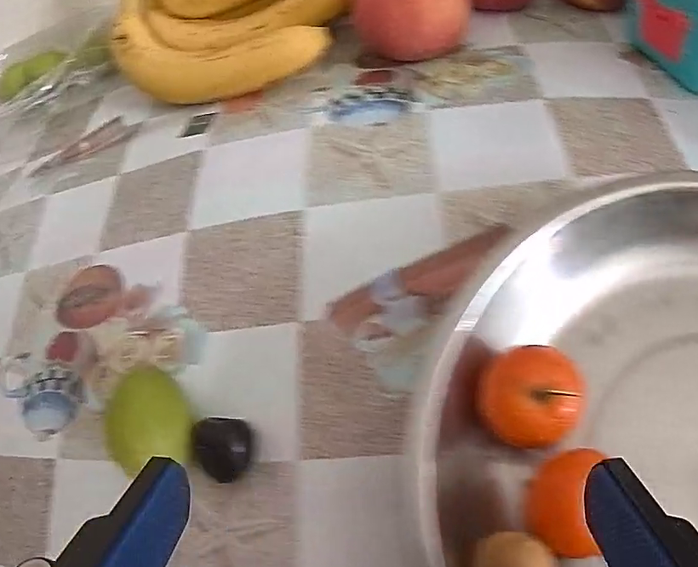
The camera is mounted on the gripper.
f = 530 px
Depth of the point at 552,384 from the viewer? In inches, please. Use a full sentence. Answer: In camera coordinates, the point at 552,384 has a depth of 6.4 in.
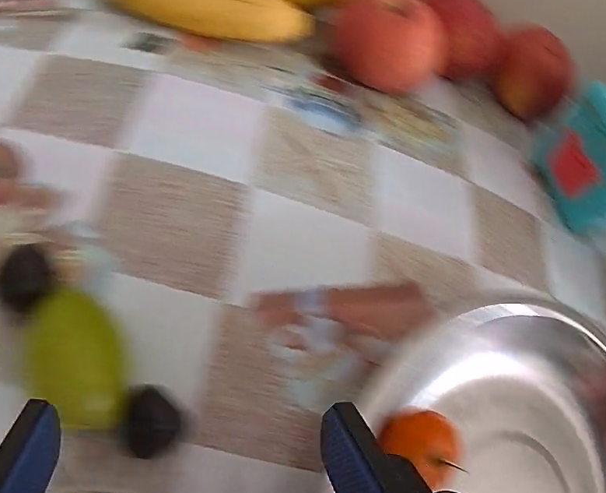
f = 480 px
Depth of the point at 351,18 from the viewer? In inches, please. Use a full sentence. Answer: In camera coordinates, the point at 351,18 has a depth of 11.1 in.
